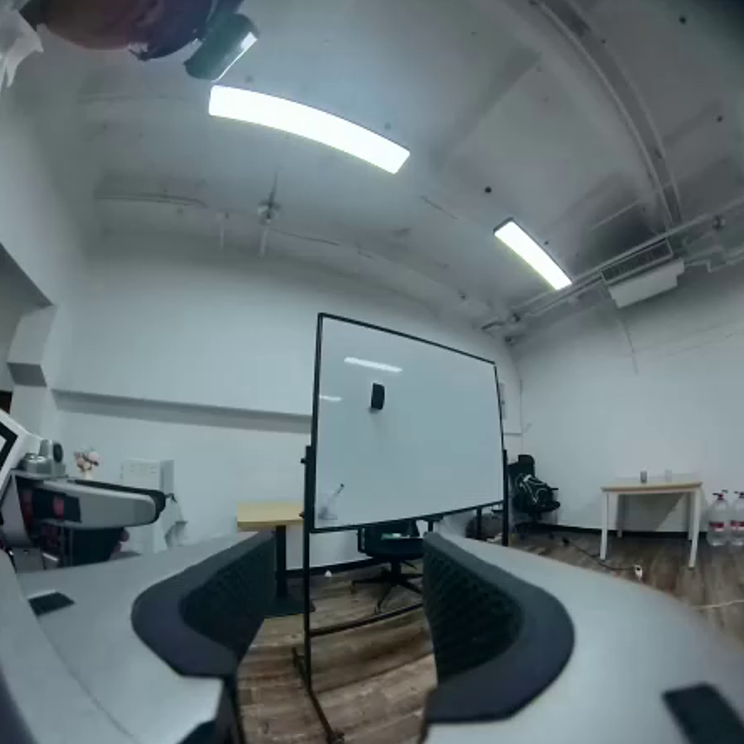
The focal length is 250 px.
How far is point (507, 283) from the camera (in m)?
2.882
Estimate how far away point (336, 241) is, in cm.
219.6
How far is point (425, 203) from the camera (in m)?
1.956
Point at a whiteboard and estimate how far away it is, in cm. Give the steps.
Position in the image: (408, 425)
Opposite edges: (406, 335), (406, 519)
Size in the image = 519 - 335 = 184 px
Real size ≈ 90.4 cm
Distance from the camera = focal length * real size / size in the image = 250 * 90.4 / 184 = 122.8 cm
